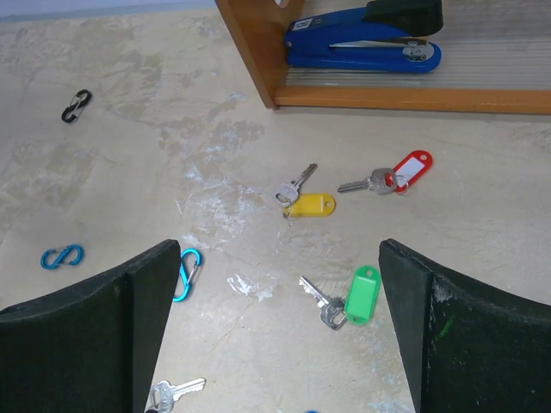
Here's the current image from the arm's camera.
Input: If the red-tagged key at (409,169) and the yellow-tagged key at (310,206) swapped places, on which side of the red-tagged key at (409,169) would the yellow-tagged key at (310,206) then be in the image, left or right? Return JSON.
Output: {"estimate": "right"}
Input: In image coordinates where y increases downward, which object has the bigger y value: the blue stapler at (362,47) or the red-tagged key at (409,169)? Return JSON.
Output: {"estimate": "the red-tagged key"}
Input: If a person described the red-tagged key at (409,169) as being to the left of the yellow-tagged key at (310,206) here, did they make an error? Return JSON.
Output: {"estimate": "yes"}
